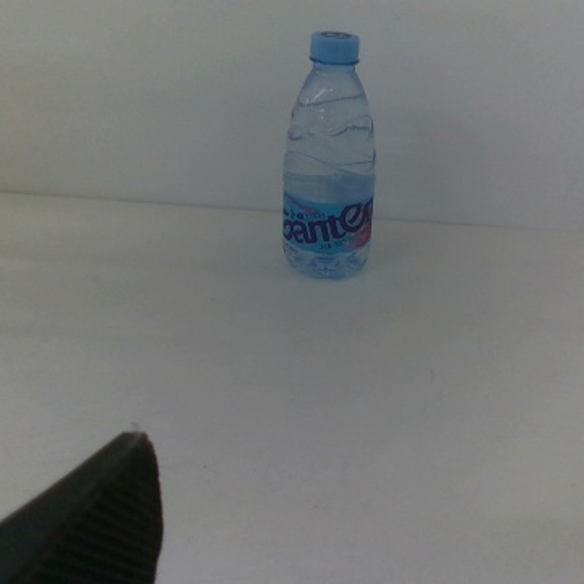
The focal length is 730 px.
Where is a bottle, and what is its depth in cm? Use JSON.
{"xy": [330, 154], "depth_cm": 49.5}
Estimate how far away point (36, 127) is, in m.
0.611
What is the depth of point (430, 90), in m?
0.592
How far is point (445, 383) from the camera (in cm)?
43.4
